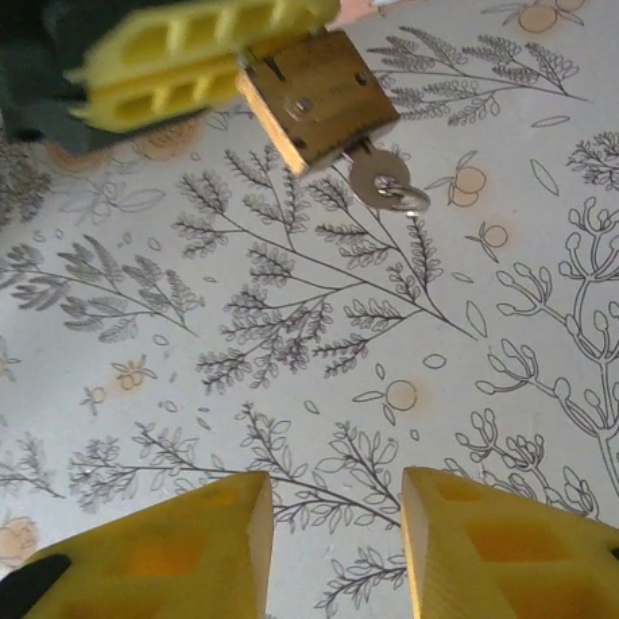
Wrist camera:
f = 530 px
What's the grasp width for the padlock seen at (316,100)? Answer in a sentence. Measured across, the padlock seen at (316,100) comes to 28mm.
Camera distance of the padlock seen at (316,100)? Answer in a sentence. Measured from the camera, the padlock seen at (316,100) is 114mm away.
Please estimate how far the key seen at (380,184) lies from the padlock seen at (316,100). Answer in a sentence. The real-world distance between the key seen at (380,184) and the padlock seen at (316,100) is approximately 23mm.
